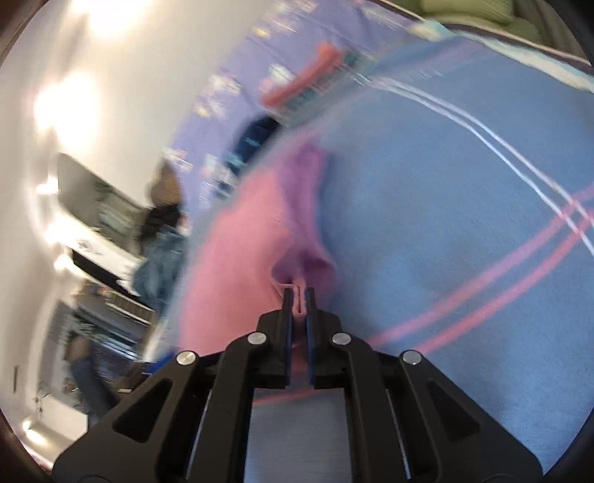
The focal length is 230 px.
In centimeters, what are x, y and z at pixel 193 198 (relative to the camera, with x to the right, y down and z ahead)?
(-60.0, -21.6, 122.1)

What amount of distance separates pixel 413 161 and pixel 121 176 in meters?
2.277

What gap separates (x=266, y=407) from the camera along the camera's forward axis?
12.5 centimetres

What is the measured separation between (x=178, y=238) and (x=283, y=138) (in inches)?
38.05

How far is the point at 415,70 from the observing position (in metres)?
0.236

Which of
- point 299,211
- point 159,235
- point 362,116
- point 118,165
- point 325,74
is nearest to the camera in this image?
point 299,211

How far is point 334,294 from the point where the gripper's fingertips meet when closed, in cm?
2.7

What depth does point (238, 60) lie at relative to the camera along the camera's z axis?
0.948m

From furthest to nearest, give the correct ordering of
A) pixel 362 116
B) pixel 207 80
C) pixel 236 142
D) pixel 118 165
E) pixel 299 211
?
pixel 118 165
pixel 207 80
pixel 236 142
pixel 362 116
pixel 299 211

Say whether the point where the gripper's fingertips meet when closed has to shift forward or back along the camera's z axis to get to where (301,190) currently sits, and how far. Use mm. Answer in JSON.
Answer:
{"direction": "forward", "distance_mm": 86}

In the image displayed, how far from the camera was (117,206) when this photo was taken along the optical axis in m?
3.272

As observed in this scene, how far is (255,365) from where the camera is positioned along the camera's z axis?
0.224 ft

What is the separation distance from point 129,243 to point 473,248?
442.9 cm

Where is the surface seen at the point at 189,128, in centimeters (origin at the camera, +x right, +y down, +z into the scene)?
(-67.8, -68.1, 122.5)

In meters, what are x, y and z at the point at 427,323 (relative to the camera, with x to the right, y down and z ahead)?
(0.062, 0.042, 0.091)

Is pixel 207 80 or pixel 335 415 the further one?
pixel 207 80

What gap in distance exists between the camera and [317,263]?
0.155m

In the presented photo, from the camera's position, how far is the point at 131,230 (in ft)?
11.142

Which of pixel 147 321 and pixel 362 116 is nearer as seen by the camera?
pixel 362 116

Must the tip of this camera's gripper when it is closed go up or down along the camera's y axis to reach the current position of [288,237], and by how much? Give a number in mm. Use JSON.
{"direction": "up", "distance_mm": 36}

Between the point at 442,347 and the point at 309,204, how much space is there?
15.7cm

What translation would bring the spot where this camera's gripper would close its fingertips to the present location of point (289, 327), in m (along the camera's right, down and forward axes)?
(-0.004, 0.001, -0.041)

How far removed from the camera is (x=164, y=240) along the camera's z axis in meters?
1.107

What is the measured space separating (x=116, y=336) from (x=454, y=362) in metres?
5.170

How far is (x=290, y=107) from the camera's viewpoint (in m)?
0.385

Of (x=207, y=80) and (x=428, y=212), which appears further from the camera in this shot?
(x=207, y=80)

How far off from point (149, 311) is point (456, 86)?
4863mm
